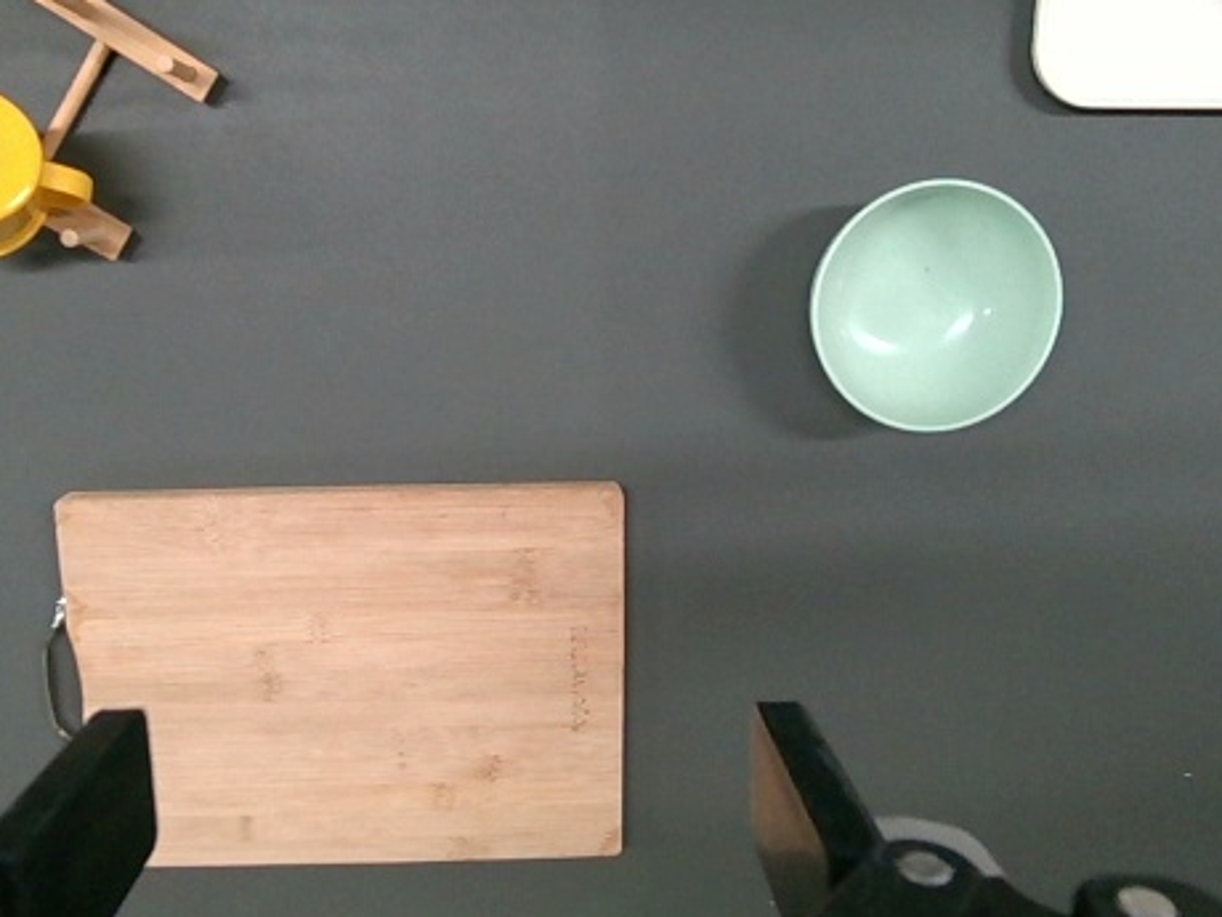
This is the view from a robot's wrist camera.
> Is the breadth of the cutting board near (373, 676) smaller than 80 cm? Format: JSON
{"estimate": true}
